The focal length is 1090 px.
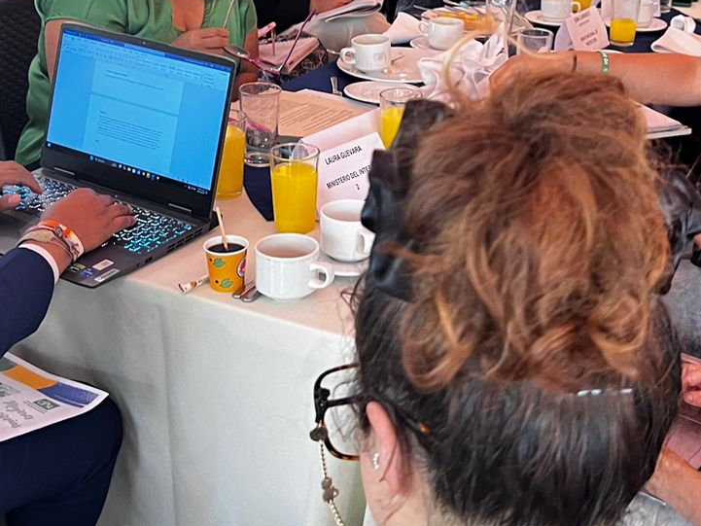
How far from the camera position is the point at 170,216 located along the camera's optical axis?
171 cm

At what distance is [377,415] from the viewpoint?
0.74 metres

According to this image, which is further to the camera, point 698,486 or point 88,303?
point 88,303

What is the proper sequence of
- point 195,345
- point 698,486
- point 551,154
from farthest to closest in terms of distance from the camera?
point 195,345
point 698,486
point 551,154

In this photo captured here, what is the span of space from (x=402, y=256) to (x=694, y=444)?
2.76 ft

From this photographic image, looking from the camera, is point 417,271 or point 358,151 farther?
point 358,151

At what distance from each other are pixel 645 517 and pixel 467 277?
0.76 meters

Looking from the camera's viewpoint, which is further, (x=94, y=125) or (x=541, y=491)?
(x=94, y=125)

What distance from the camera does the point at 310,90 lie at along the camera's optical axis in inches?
89.6

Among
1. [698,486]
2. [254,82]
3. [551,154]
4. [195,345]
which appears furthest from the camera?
[254,82]

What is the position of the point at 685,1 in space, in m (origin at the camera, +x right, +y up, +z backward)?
(1.00, 0.77, -3.14)

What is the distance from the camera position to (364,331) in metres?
0.75

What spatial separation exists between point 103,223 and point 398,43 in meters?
1.24

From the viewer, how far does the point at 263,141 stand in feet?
6.35

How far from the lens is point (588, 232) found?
2.10 ft

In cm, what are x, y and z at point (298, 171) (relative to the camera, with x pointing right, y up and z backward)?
(-8, 13, -159)

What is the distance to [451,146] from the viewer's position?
2.18ft

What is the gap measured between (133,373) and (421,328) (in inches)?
39.9

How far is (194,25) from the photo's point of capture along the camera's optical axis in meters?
2.53

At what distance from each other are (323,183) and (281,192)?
79mm

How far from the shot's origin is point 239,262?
1.49 metres

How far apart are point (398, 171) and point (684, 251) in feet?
0.75

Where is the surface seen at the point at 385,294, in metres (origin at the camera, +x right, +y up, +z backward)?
(0.02, -0.02, -0.72)
